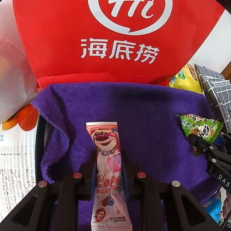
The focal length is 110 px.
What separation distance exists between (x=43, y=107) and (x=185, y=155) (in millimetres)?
227

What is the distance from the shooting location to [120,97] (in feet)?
0.57

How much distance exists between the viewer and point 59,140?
124 millimetres

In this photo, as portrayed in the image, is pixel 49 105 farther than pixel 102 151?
Yes

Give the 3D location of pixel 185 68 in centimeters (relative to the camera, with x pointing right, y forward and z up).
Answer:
(17.4, 22.4, 11.7)

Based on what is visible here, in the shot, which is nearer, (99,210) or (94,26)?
(99,210)

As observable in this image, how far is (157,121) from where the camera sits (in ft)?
0.59

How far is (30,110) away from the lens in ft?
0.49

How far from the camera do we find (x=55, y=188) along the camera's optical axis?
5.9cm

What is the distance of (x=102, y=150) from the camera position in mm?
101

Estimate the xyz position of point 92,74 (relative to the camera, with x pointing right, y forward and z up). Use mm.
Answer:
(-30, 145, 56)

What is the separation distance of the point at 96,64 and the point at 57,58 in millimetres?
50

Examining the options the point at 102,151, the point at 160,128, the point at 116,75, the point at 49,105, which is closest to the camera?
the point at 102,151

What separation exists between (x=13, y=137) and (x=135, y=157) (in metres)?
0.19

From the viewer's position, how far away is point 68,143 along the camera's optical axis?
128mm

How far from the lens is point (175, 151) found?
16.1 cm

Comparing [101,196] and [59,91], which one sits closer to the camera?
[101,196]

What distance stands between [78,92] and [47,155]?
0.303 feet

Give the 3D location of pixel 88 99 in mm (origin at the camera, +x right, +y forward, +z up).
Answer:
(-39, 161, 23)

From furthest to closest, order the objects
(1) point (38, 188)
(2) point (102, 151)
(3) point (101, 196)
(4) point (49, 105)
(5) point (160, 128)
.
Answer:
(5) point (160, 128), (4) point (49, 105), (2) point (102, 151), (3) point (101, 196), (1) point (38, 188)

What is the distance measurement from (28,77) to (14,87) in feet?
0.10

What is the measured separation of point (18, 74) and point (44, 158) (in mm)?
128

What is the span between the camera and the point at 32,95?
15.3 cm
